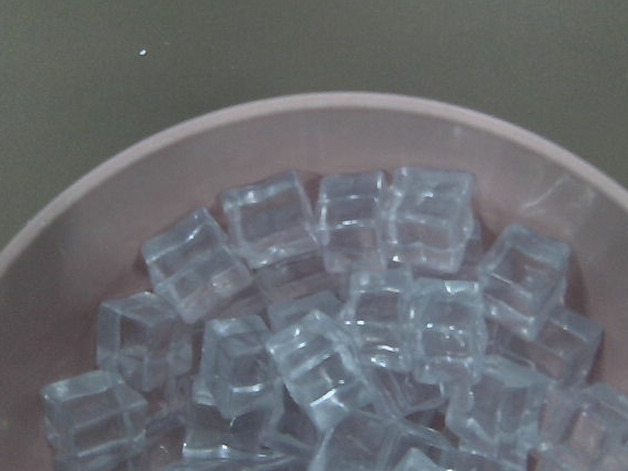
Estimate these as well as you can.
<question>How far is pixel 376,321 from me, looking through this camera? Round it.</question>
<answer>about 0.15 metres</answer>
<question>How long would a straight line from pixel 296,23 to pixel 524,333 be? Round it.</question>
<answer>about 0.15 metres</answer>
<question>From the camera's viewpoint, is pixel 571,379 closer in than pixel 296,23?</question>
<answer>yes</answer>
<question>I need to know if pixel 500,255 is closer than 0.22 metres to the camera.</question>
<answer>yes</answer>
<question>I'd like the distance from the camera to pixel 524,333. Round it.</question>
<answer>about 0.15 metres</answer>
<question>Camera-to-pixel 478,449 range? Round it.</question>
<answer>about 0.15 metres</answer>
